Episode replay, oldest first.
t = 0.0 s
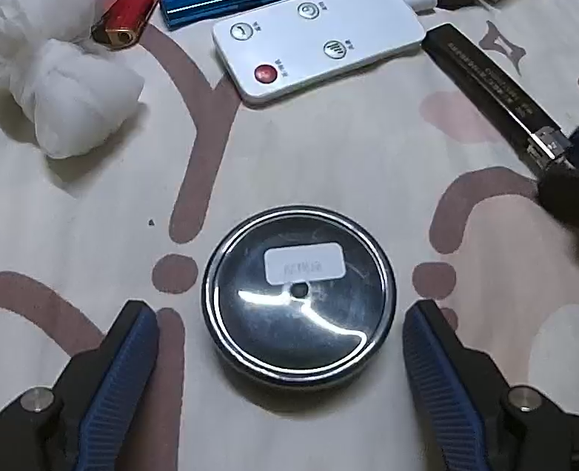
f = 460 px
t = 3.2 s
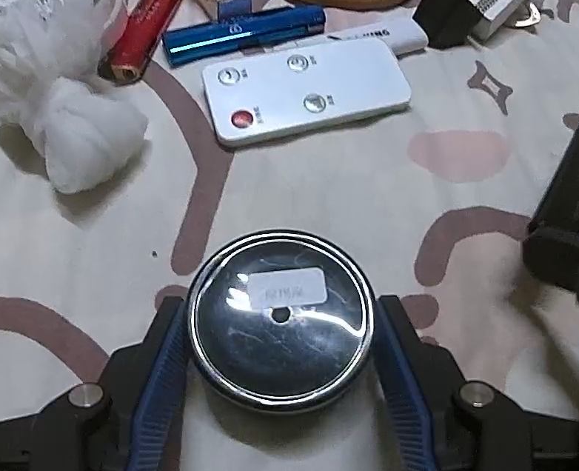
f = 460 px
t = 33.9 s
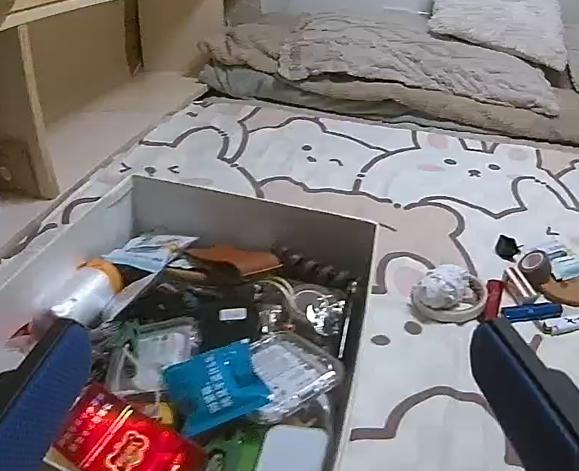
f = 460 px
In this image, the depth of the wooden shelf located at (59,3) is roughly 49.3 cm.
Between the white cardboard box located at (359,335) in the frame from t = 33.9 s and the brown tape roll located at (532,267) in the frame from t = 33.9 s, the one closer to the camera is the white cardboard box.
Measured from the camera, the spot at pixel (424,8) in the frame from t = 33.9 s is 122.6 cm away.
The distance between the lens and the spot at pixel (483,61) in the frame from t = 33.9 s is 96.4 cm.
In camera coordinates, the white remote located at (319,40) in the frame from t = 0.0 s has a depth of 16.4 cm.
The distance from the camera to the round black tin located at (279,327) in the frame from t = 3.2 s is 11.0 cm.
